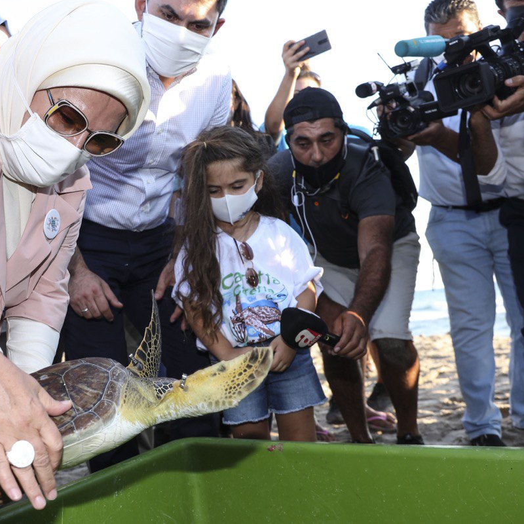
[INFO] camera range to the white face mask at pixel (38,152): 5.7 ft
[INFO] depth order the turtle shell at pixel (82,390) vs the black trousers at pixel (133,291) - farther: The black trousers
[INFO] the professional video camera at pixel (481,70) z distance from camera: 8.2 ft
